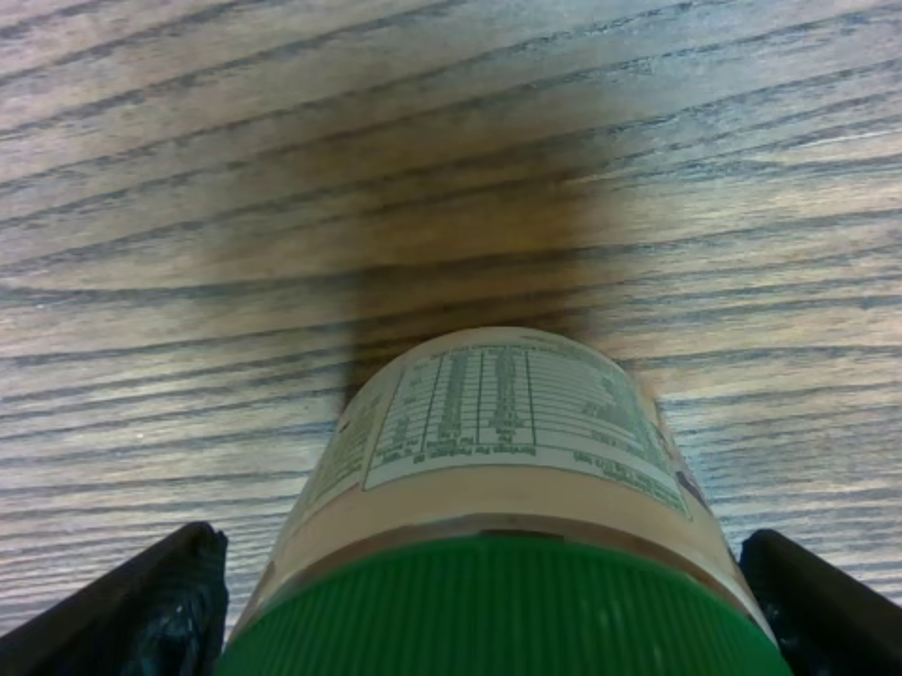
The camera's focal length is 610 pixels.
depth of the green lid
A rough figure will do.
6 cm

